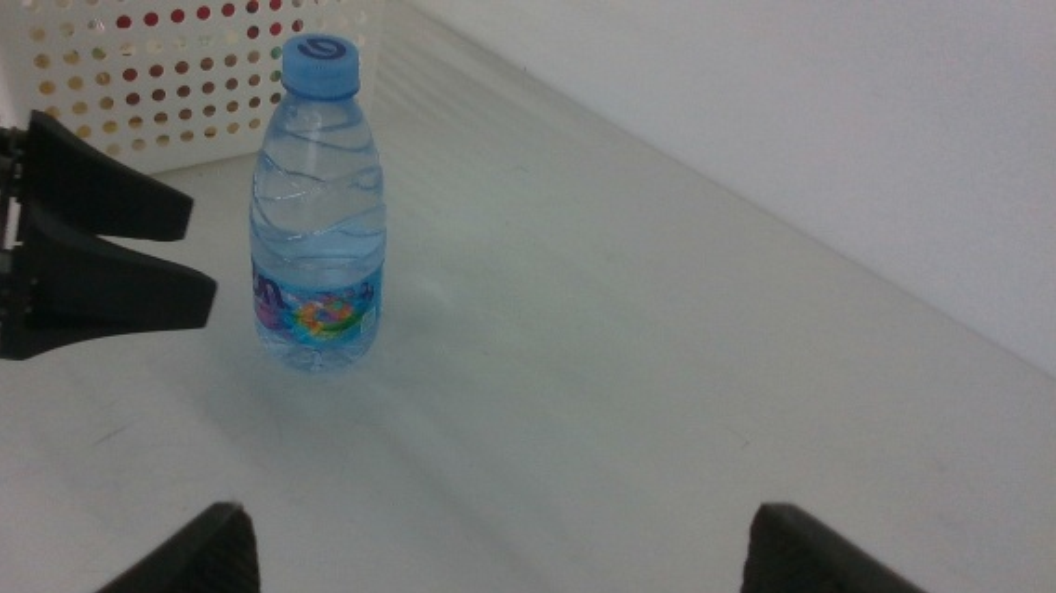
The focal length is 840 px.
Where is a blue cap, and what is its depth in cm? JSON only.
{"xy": [322, 77], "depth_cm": 33.7}
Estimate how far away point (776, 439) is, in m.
0.455
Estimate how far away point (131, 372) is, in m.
0.429
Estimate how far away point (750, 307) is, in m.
0.542
